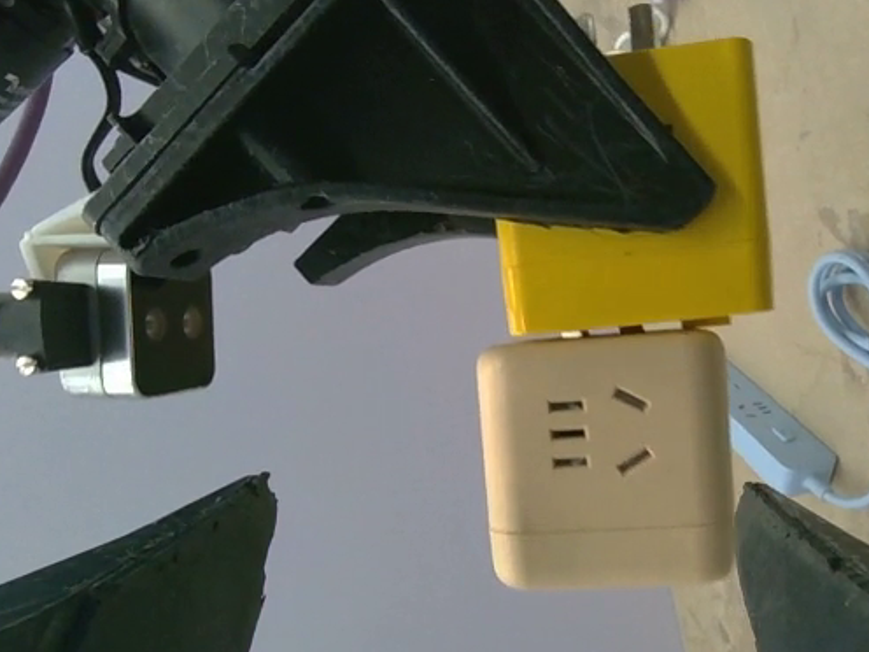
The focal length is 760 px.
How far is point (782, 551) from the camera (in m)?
0.123
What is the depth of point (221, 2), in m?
0.168
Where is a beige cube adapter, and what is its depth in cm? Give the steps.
Position in the image: (603, 405)
Edge pixels: (599, 337), (616, 585)
Size in the image = √((616 − 599)² + (585 − 337)²) = 249 px
Real size ≈ 5.6 cm
Depth = focal length × real size ÷ size in the image = 760 × 5.6 ÷ 249 = 17.1 cm
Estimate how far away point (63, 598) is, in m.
0.087
